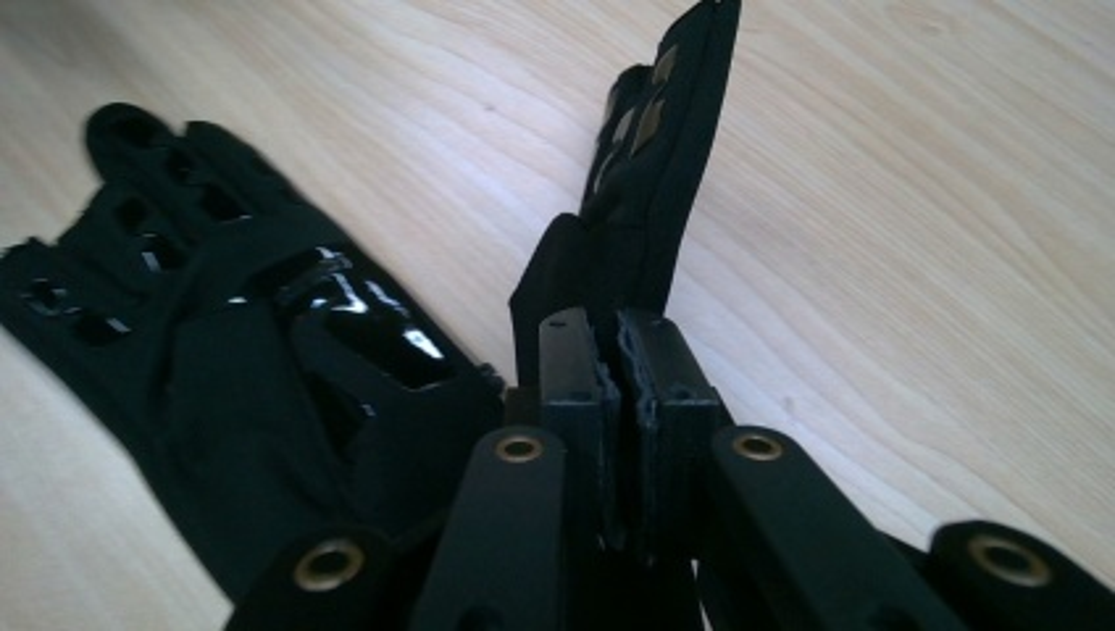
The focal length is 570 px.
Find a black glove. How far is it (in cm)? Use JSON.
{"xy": [295, 406], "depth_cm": 17.9}
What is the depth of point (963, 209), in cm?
23.8
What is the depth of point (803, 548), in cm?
5.4
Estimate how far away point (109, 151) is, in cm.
20.8
